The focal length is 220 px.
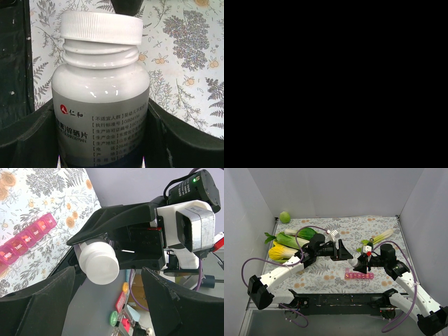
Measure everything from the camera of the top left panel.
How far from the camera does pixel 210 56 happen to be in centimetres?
39.3

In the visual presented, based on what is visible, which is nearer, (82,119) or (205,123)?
(82,119)

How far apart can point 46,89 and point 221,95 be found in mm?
297

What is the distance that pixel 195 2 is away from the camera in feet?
1.422

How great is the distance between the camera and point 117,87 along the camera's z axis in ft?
0.305

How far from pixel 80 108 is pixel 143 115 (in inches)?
1.33

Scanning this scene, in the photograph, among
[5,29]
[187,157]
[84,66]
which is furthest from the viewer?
[5,29]

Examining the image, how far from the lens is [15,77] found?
0.375m

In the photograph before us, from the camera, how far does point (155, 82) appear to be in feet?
1.228

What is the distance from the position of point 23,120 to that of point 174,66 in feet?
1.078

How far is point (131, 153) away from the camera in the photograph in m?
0.109

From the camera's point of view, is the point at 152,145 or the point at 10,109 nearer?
the point at 152,145

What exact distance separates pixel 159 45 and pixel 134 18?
319 mm

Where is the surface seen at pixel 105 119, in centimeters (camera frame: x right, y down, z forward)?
(-0.3, 1.5, 9.5)

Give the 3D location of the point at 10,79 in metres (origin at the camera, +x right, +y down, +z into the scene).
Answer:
(-0.180, -0.009, 0.374)

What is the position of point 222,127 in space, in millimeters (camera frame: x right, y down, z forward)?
(176, 69, 351)

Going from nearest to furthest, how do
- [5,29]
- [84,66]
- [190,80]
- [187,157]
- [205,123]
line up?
[187,157] → [84,66] → [205,123] → [190,80] → [5,29]

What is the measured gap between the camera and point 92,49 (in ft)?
0.291

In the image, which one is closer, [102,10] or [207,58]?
[207,58]

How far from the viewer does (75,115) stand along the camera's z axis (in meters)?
0.096

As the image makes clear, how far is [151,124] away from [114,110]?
28 millimetres

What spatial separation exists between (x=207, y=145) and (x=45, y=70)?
0.345 meters

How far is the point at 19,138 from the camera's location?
7.6 cm
